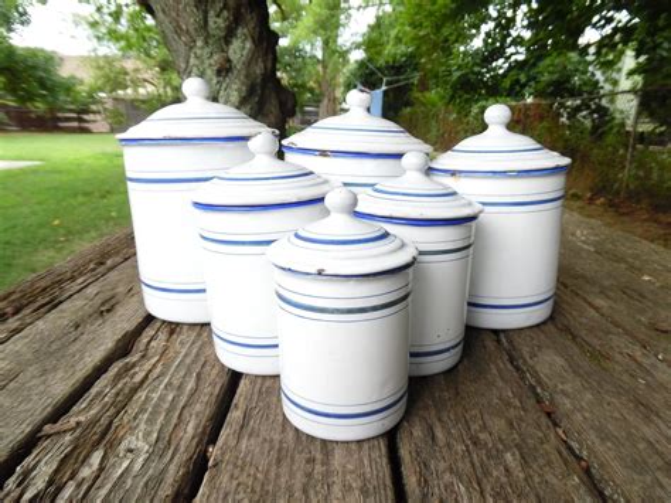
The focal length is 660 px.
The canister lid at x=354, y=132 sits 0.545 meters from the camera.
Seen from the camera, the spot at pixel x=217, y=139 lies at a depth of 0.518 meters.
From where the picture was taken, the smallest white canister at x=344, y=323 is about 0.386 meters away.
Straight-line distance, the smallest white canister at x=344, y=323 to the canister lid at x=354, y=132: 0.213 meters.
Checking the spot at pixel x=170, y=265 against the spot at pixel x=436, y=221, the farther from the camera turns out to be the spot at pixel x=170, y=265.
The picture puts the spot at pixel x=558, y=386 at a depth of 0.452 meters.
